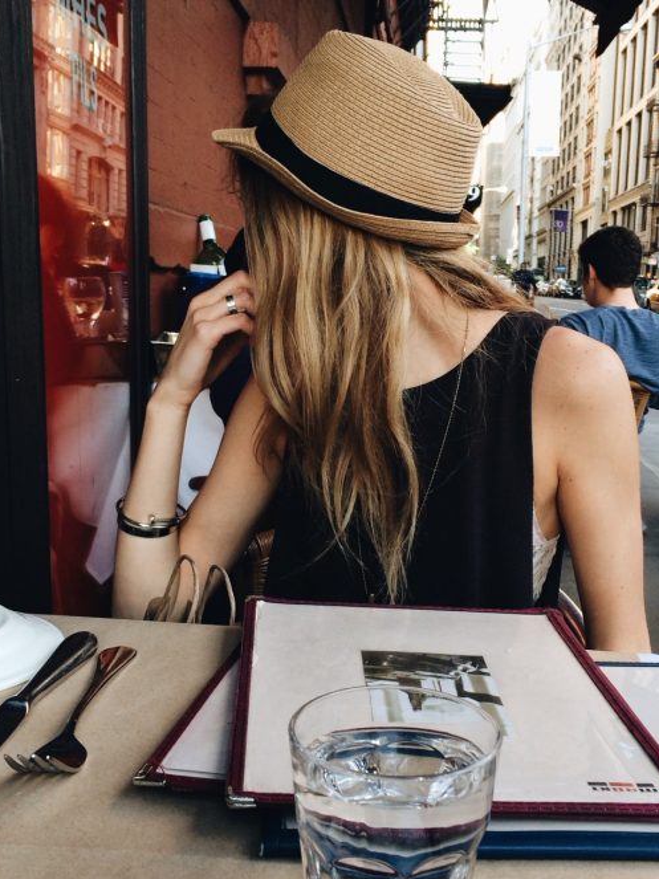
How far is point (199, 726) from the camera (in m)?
0.769
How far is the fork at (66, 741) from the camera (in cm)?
75.0
